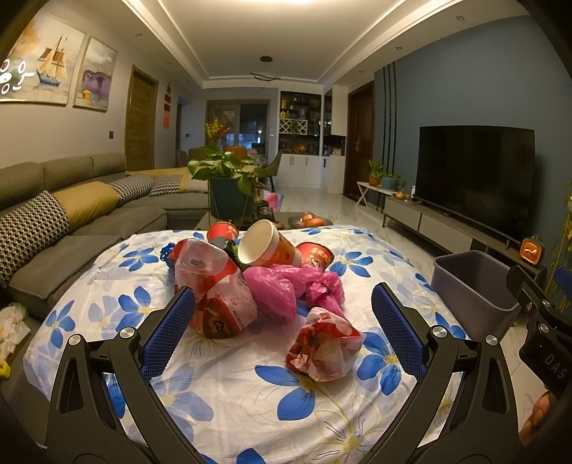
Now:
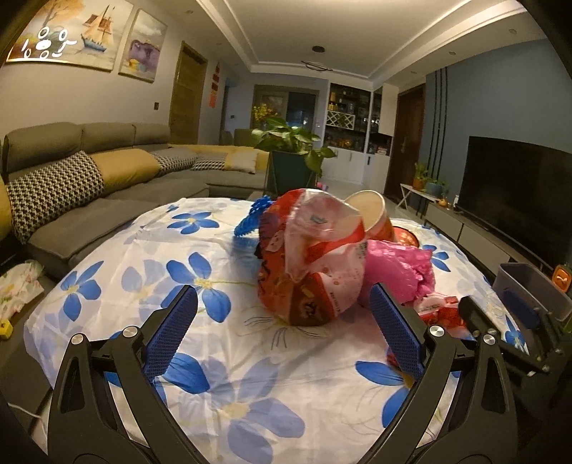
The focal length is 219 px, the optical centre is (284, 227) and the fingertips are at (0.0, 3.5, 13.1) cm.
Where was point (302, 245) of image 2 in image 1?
[194, 279]
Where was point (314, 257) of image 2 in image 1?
[209, 286]
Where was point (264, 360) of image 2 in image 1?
[185, 365]
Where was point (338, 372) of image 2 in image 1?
[240, 373]
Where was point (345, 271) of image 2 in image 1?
[234, 295]
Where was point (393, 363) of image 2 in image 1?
[291, 367]
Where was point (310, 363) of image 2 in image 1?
[219, 366]
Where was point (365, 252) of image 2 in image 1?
[245, 280]
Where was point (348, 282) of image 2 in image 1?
[241, 302]
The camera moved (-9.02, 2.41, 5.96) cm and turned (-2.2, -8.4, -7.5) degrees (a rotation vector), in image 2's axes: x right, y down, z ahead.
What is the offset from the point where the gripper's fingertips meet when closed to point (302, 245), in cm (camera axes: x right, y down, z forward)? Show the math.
Same point in image 1: (194, 279)
Lens distortion: too large to triangulate
Depth by eye ≈ 17.9 cm
Right of the camera = (x - centre x) × depth / focal length = (302 - 284) × 17.9 / 219 = 1.5 cm
Down from the camera = (y - centre y) × depth / focal length = (245 - 227) × 17.9 / 219 = 1.5 cm
Offset = (right, down, depth) - fingertips = (1.5, 1.5, 17.9) - (0.0, 3.5, 13.1) = (1.5, -2.0, 4.8) cm
Between the fingers? no
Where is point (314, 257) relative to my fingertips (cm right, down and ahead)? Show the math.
Same point in image 1: (209, 286)
Lens distortion: too large to triangulate
Depth by eye ≈ 20.3 cm
Right of the camera = (x - centre x) × depth / focal length = (314 - 284) × 20.3 / 219 = 2.8 cm
Down from the camera = (y - centre y) × depth / focal length = (257 - 227) × 20.3 / 219 = 2.8 cm
Offset = (right, down, depth) - fingertips = (2.8, 2.8, 20.3) - (0.0, 3.5, 13.1) = (2.8, -0.7, 7.2) cm
Between the fingers? no
